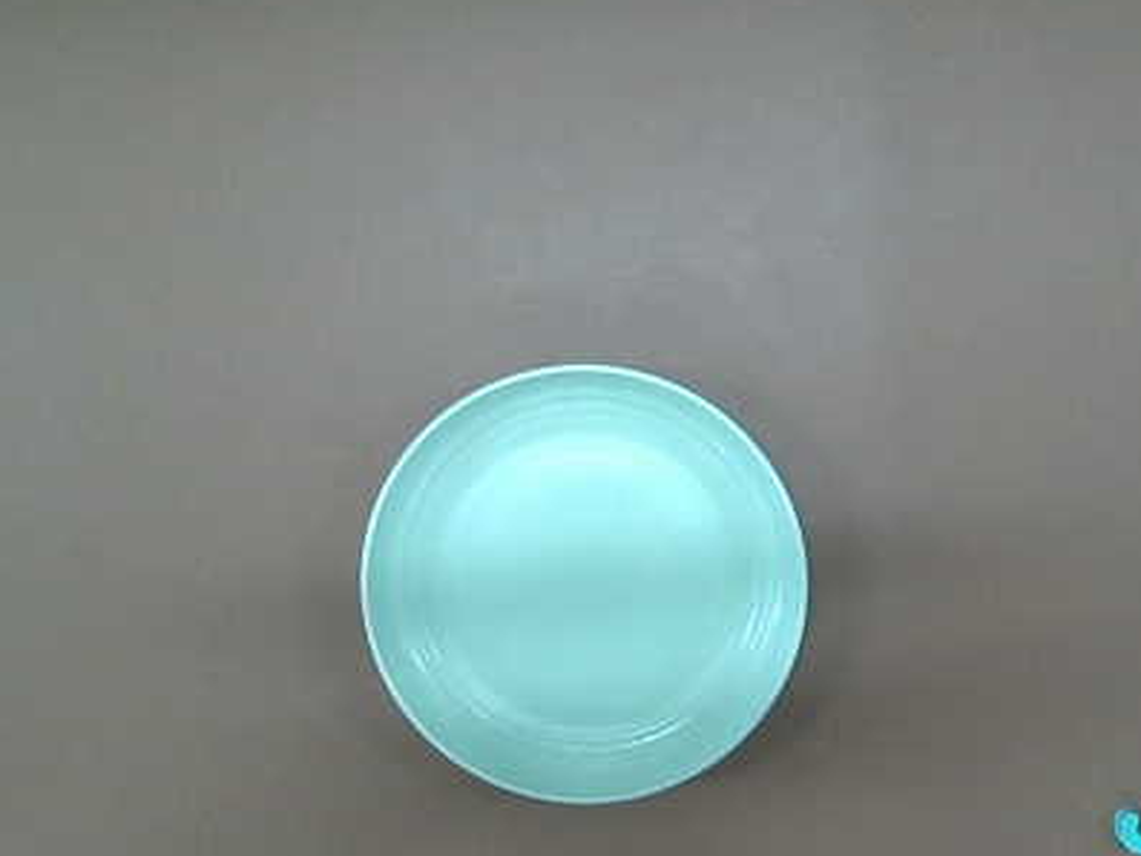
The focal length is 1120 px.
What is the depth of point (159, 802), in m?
0.537
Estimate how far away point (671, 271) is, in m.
0.503
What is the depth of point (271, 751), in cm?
53.3
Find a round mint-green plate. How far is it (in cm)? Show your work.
Location: (584, 581)
Endpoints: (387, 683), (783, 485)
Apparent size = √((783 - 387)² + (683 - 485)²) = 443 px
Actual size ≈ 19.8 cm
Distance = focal length · actual size / apparent size = 1120 · 19.8 / 443 = 50.1 cm
